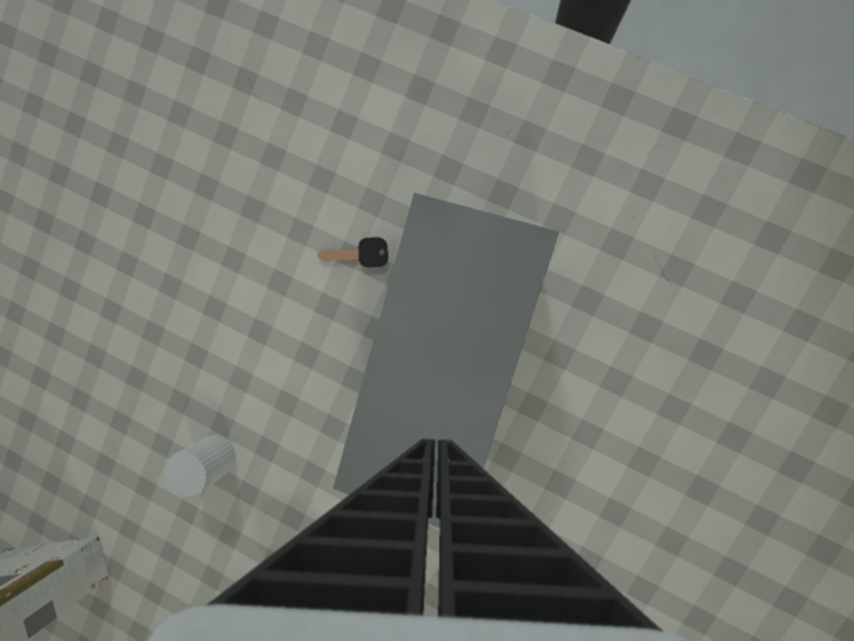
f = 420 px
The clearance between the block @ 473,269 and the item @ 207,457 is 10.4 centimeters.
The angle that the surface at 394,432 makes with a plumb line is 90 degrees.
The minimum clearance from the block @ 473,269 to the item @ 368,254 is 2.3 centimeters.
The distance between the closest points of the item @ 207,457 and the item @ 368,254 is 14.2 centimeters.
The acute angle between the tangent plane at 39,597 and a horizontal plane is 90 degrees.
